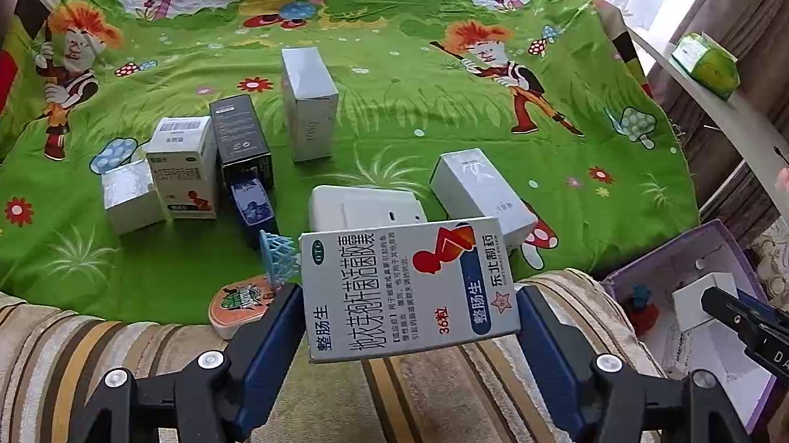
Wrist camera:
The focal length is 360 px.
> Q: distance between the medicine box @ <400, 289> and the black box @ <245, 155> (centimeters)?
I get 18.9 cm.
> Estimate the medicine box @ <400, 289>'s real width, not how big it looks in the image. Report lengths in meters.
Just about 0.038 m.
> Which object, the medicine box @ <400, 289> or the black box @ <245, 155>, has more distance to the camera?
Farther: the black box
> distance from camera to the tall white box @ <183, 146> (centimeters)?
The tall white box @ <183, 146> sits about 19.3 cm away.
